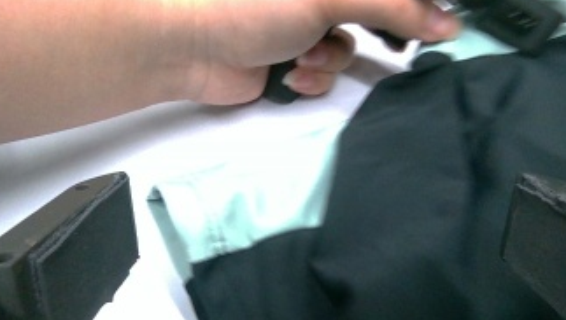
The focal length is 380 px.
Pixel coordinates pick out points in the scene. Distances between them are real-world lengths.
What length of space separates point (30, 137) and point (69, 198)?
0.136 meters

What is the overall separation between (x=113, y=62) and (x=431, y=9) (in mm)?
145

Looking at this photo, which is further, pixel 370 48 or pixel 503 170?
pixel 370 48

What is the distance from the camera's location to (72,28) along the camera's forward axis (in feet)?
0.522

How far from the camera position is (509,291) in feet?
0.372

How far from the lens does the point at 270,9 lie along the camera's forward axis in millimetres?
161

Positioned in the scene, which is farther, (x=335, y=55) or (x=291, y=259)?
(x=335, y=55)

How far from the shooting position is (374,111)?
183 mm

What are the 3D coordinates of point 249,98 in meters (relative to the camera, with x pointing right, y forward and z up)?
(-0.019, 0.215, 0.034)

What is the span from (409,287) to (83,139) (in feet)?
0.604

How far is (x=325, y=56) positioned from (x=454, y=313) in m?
0.131

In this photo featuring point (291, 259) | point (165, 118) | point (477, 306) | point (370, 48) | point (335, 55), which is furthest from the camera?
point (370, 48)

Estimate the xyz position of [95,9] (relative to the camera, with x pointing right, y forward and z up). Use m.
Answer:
(-0.078, 0.161, 0.063)

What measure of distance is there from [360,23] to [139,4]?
9.7 centimetres

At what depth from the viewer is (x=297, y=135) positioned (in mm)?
206

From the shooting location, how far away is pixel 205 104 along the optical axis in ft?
0.752

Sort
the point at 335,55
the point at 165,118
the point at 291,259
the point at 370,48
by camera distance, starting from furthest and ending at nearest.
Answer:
the point at 370,48
the point at 165,118
the point at 335,55
the point at 291,259

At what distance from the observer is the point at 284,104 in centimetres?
22.4

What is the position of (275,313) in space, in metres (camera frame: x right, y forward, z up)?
(-0.002, 0.128, -0.053)

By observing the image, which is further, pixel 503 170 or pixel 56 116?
pixel 56 116

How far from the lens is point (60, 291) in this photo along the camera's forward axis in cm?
6.4

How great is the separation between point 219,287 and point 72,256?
0.076 meters

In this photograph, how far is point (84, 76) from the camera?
0.171 meters
